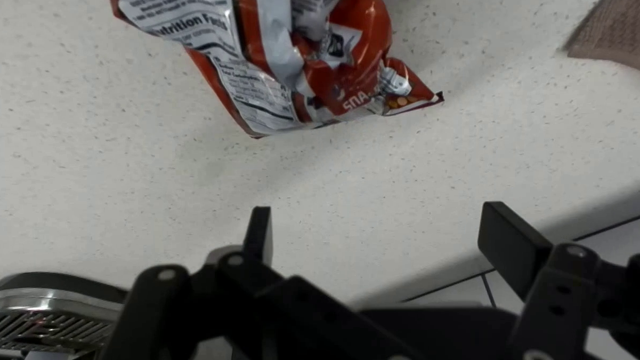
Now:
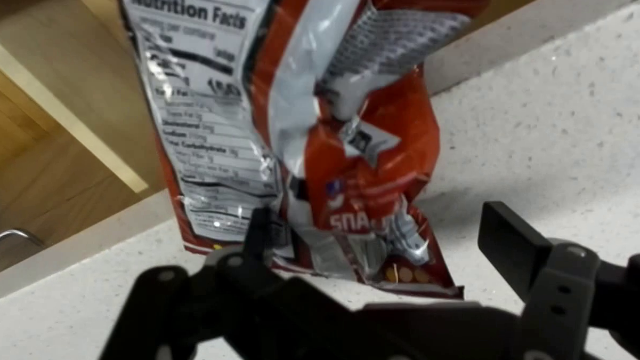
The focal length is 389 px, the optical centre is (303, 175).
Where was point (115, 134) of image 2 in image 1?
out of view
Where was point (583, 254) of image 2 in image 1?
on the gripper
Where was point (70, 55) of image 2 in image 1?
out of view
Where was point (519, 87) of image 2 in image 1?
out of view
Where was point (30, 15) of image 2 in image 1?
out of view
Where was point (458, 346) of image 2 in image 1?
on the gripper
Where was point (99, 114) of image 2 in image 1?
out of view
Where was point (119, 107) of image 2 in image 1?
out of view
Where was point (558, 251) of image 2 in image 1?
on the gripper
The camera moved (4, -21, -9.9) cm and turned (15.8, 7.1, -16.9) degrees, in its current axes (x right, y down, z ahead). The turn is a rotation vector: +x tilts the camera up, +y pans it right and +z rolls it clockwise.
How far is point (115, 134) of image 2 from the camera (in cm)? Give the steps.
Same point in image 1: out of view, so can't triangulate
Estimated depth ≈ 26.1 cm
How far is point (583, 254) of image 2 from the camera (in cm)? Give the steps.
Same point in image 1: it moves with the camera, so can't triangulate
Estimated depth ≈ 11.1 cm
